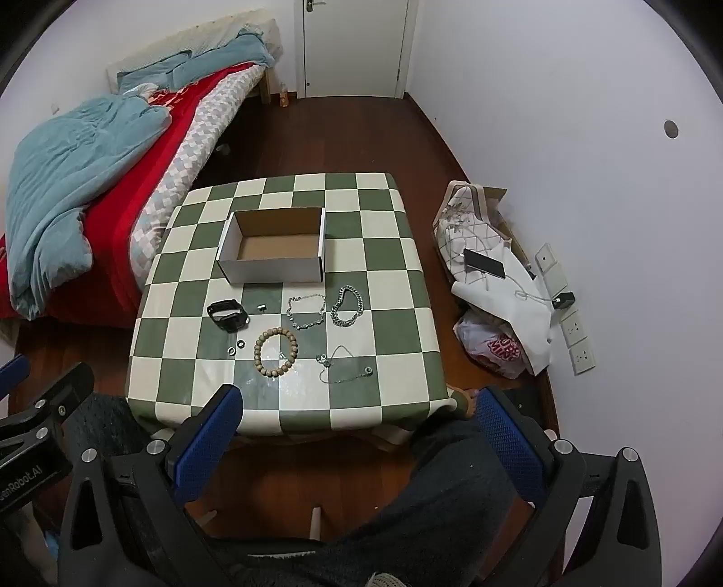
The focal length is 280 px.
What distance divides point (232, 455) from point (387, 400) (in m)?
0.59

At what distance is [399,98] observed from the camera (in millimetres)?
1961

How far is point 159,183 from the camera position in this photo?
1.912ft

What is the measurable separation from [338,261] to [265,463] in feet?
2.00

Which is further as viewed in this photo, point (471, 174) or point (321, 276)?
point (471, 174)

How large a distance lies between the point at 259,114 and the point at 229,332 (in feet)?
6.86

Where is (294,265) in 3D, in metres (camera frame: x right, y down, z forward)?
(-0.104, -0.067, 0.433)

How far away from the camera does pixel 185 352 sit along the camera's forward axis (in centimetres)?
40.1

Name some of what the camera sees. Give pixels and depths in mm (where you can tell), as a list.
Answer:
- empty cardboard box [274, 251]: 507 mm
- thin chain necklace [344, 366]

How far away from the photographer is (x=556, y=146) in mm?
614

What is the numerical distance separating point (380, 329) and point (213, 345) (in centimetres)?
27.8

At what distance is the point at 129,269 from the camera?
0.49m

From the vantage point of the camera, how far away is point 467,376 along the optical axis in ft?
2.80

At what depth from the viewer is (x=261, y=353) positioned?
0.41 m

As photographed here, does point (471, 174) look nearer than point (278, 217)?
No

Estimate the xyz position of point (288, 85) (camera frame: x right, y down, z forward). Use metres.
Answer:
(-0.593, -1.842, 1.716)

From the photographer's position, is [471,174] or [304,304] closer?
[304,304]

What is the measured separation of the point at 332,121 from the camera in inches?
64.17
